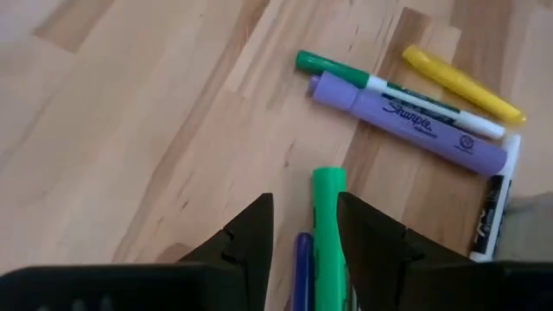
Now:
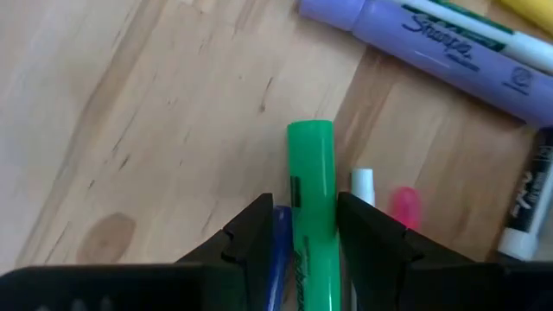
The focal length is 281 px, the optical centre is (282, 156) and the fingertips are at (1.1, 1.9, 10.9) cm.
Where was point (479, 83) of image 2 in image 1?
[438, 146]
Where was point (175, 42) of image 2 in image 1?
[223, 119]
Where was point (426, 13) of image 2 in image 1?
[398, 99]
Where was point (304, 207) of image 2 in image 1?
[319, 228]
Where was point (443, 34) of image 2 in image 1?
[411, 113]
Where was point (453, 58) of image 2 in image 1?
[419, 129]
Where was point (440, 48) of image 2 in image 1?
[409, 123]
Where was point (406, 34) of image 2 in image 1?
[386, 114]
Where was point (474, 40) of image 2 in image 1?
[433, 117]
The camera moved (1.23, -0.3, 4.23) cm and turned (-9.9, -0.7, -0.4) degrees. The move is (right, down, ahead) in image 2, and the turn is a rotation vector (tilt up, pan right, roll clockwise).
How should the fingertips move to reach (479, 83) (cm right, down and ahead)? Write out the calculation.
In image 1: (438, 146)
Lens distortion: small
With the camera's turn undone = (438, 146) rotated by (9.9, 0.7, 0.4) degrees = (446, 97)
Shift in x = 446 - 479 = -33 px
Pixels from centre = 446 - 282 = 164 px
Depth = (focal length * move right - pixels from centre * move ahead) / shift = (281 * 1.23 - 164 * 4.23) / (-33) = (345.63 - 693.72) / (-33) = -348.09 / (-33) = 10.5 cm
Right of the camera ≈ 7.5 cm
Down from the camera ≈ -2.8 cm
From the fingertips = (right, down, depth) - fingertips = (7.5, -2.8, 10.5) - (1.1, 1.9, 10.9) = (6.4, -4.7, -0.4) cm
Would the fingertips close on that exact spot? no
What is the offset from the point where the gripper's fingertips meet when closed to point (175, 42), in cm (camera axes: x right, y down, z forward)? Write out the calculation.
In image 1: (223, 119)
Lens distortion: small
With the camera's turn undone = (223, 119) rotated by (9.9, 0.7, 0.4) degrees = (225, 68)
Shift in x = 225 - 175 = 50 px
Pixels from centre = 225 - 282 = -57 px
Depth = (focal length * move right - pixels from centre * move ahead) / shift = (281 * 1.23 - (-57) * 4.23) / 50 = (345.63 - (-241.11)) / 50 = 586.74 / 50 = 11.7 cm
Right of the camera = (x - centre x) * depth / focal length = (175 - 282) * 11.7 / 281 = -4.5 cm
Down from the camera = (y - centre y) * depth / focal length = (42 - 156) * 11.7 / 281 = -4.7 cm
From the fingertips = (right, down, depth) - fingertips = (-4.5, -4.7, 11.7) - (1.1, 1.9, 10.9) = (-5.6, -6.6, 0.8) cm
Would the fingertips close on that exact spot? no
